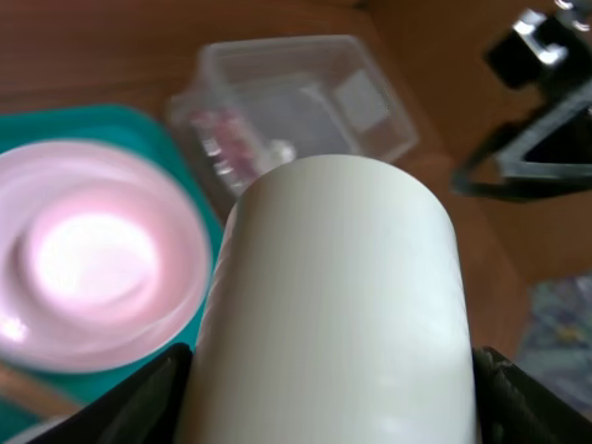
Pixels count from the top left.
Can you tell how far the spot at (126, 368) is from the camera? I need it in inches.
Approximately 12.6 inches.
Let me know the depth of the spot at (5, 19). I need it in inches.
Approximately 14.9 inches.
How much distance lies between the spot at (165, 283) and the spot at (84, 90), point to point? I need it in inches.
Approximately 8.0 inches.
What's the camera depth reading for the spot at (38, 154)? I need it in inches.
Approximately 12.9 inches.
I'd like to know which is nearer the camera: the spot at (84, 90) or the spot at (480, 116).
The spot at (84, 90).
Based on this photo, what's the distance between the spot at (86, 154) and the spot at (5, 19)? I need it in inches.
Approximately 6.0 inches.
